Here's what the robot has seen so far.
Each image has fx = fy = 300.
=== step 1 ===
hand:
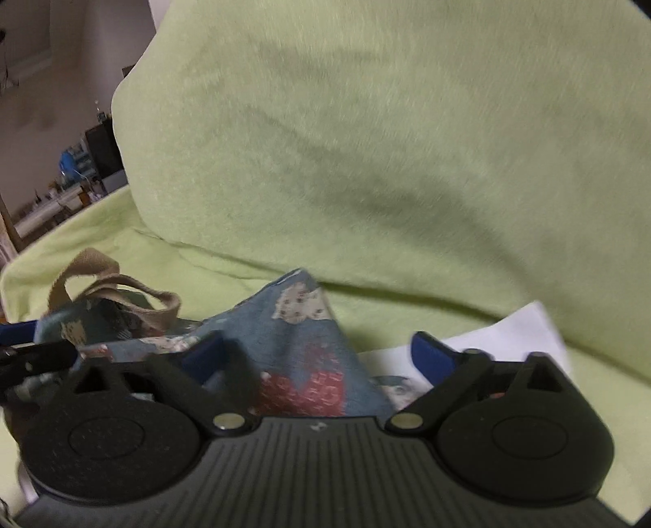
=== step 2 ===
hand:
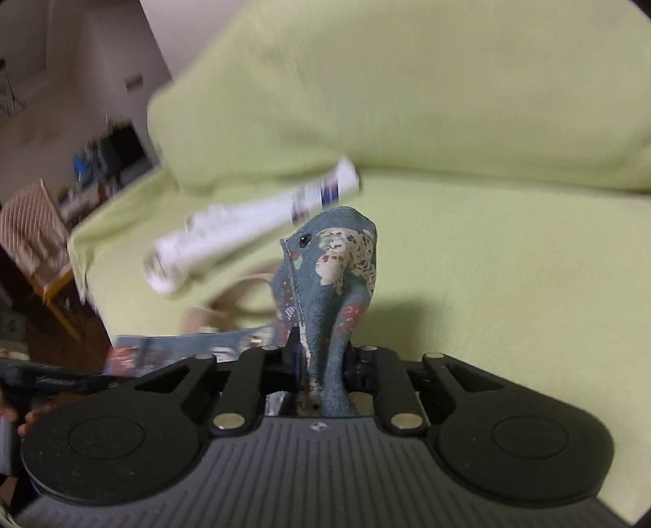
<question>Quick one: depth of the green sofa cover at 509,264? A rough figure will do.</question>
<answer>256 millimetres</answer>
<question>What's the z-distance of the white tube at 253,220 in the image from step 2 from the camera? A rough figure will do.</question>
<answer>524 millimetres</answer>
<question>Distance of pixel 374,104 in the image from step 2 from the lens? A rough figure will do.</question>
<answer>455 millimetres</answer>
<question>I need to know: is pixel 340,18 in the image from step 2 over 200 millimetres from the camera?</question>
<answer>Yep</answer>
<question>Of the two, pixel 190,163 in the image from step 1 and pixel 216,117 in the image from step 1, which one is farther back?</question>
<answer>Pixel 190,163 in the image from step 1</answer>
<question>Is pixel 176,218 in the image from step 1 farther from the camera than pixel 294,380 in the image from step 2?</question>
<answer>Yep</answer>
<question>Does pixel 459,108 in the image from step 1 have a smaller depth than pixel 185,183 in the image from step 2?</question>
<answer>Yep</answer>
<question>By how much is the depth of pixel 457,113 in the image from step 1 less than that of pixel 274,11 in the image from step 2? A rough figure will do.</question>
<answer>337 millimetres</answer>
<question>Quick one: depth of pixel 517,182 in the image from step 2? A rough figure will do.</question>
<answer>357 millimetres</answer>
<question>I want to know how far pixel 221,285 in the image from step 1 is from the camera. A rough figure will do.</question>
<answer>317 millimetres</answer>
